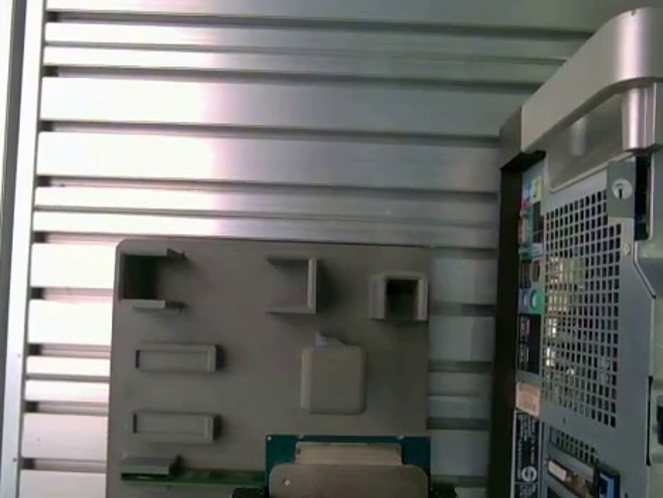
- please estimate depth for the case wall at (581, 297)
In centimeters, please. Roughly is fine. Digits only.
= 29
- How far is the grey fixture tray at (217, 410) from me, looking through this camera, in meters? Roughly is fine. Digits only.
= 0.38
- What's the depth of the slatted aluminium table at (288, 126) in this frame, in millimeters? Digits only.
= 406
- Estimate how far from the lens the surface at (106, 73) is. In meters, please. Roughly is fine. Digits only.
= 0.41
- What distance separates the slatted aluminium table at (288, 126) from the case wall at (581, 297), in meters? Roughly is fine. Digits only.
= 0.23
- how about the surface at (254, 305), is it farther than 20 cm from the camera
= yep
